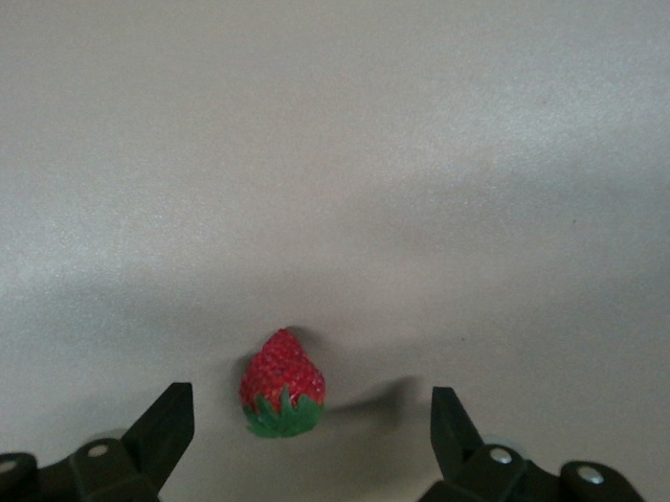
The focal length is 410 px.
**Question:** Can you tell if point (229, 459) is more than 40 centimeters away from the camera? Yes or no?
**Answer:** No.

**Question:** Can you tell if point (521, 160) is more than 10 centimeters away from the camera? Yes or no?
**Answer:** Yes.

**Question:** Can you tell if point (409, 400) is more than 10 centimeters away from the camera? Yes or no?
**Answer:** Yes.

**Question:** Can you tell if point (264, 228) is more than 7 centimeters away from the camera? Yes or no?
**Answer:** Yes.

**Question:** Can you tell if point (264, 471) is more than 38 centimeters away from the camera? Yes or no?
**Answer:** No.

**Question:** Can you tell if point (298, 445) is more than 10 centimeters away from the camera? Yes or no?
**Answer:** Yes.

